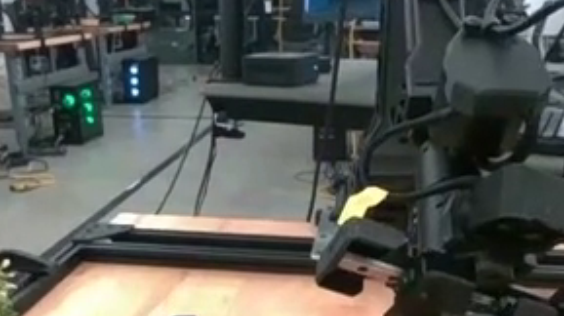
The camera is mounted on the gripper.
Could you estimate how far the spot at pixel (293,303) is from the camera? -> 658 millimetres.
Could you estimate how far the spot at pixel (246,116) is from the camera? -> 1197 millimetres.
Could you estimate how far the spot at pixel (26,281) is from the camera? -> 666 millimetres.
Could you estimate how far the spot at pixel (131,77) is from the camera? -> 5536 millimetres.
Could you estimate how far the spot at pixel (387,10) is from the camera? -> 668 millimetres.
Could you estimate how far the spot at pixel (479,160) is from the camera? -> 403 millimetres.
